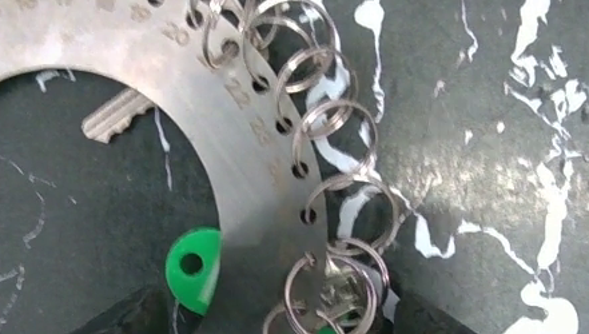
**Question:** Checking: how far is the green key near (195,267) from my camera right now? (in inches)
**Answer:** The green key near (195,267) sits 5.9 in from the camera.

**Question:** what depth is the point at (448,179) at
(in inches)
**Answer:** The distance from the camera to the point at (448,179) is 5.9 in.

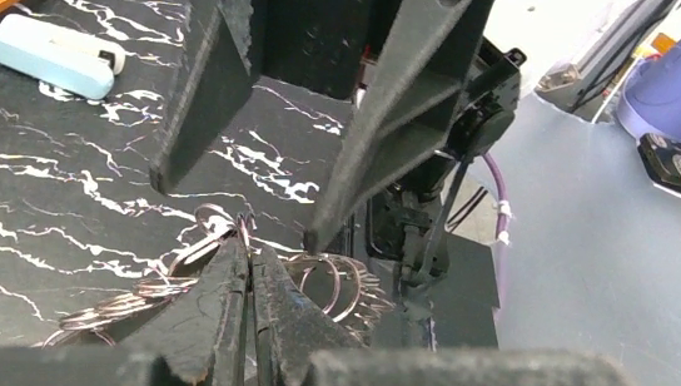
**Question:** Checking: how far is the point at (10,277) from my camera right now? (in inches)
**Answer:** The point at (10,277) sits 12.1 in from the camera.

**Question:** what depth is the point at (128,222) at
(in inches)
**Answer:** The distance from the camera to the point at (128,222) is 14.5 in.

